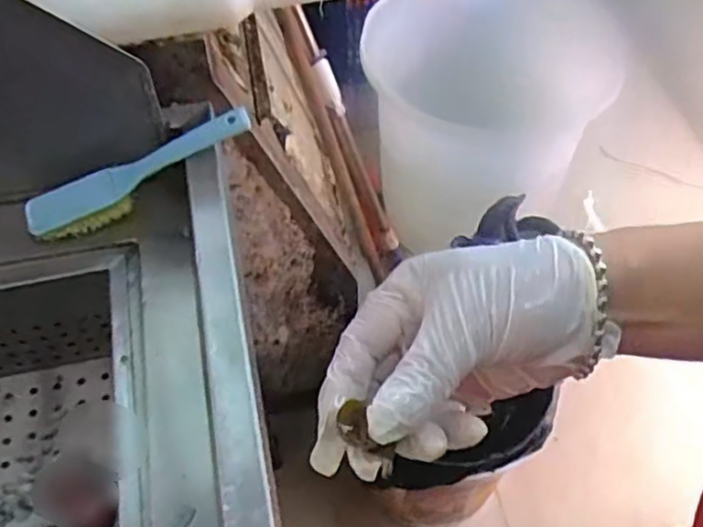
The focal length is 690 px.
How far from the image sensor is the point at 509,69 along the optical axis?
1.565 meters

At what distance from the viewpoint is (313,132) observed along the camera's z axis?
1.070 m

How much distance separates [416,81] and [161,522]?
1.192 m

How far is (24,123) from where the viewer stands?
0.616 meters

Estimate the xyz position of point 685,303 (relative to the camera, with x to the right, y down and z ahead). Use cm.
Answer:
(14.2, 1.7, 29.5)

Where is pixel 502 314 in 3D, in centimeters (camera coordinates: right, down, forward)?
(5.9, 2.0, 27.1)

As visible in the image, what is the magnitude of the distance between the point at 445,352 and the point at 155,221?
1.556 ft

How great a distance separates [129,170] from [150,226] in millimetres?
65

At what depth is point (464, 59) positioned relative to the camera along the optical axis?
4.950 feet

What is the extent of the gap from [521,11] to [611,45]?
293 millimetres

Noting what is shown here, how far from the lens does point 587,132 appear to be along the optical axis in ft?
5.530

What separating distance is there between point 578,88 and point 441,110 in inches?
14.10

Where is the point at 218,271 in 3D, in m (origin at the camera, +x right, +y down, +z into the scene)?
(-0.106, 0.006, 0.553)

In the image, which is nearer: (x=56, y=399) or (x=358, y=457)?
(x=358, y=457)

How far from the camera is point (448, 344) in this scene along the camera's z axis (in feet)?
0.881

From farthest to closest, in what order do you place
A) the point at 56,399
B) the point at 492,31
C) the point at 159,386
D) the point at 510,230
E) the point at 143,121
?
the point at 492,31
the point at 510,230
the point at 56,399
the point at 143,121
the point at 159,386

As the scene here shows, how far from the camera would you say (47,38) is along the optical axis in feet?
1.827

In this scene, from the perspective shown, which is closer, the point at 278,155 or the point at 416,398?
the point at 416,398

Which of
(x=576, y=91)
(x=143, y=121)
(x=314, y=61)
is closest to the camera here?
(x=143, y=121)

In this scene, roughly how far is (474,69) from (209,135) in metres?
1.046

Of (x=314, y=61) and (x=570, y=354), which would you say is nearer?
(x=570, y=354)

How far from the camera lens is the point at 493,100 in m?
1.589

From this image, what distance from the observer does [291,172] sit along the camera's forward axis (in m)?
0.848
